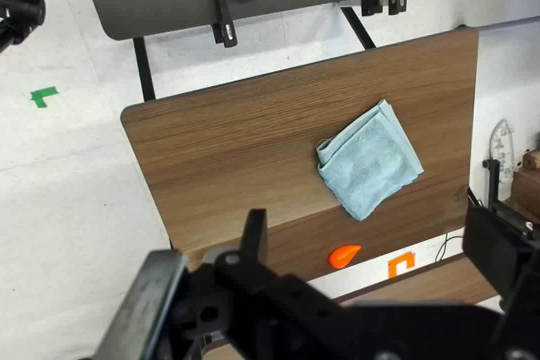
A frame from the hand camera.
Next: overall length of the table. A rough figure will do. Best guess, 62 centimetres.
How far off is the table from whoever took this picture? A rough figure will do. Approximately 64 centimetres.
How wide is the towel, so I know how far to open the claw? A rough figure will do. 18 centimetres wide.
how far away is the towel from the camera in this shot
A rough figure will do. Somewhere near 70 centimetres.
